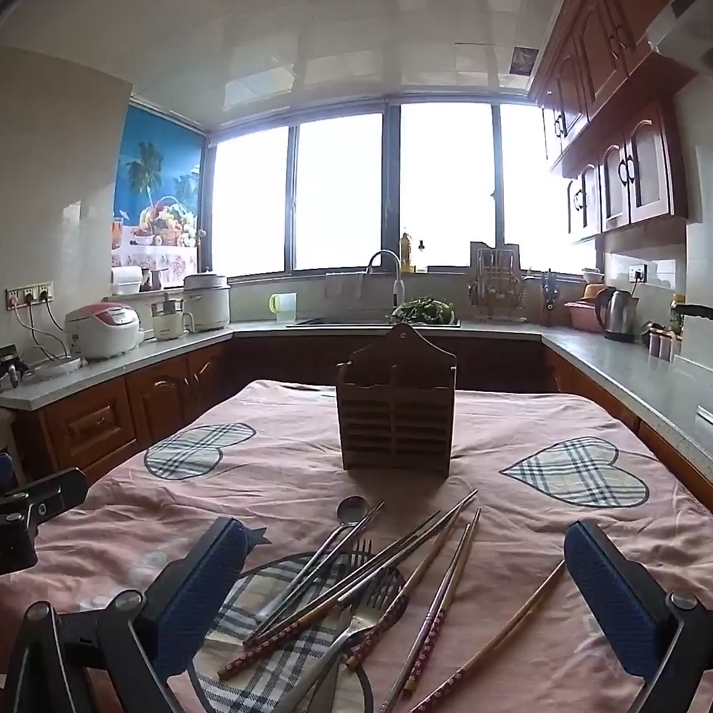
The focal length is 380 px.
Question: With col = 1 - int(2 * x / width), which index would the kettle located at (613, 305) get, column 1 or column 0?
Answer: column 0

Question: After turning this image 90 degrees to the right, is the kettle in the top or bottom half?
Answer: bottom

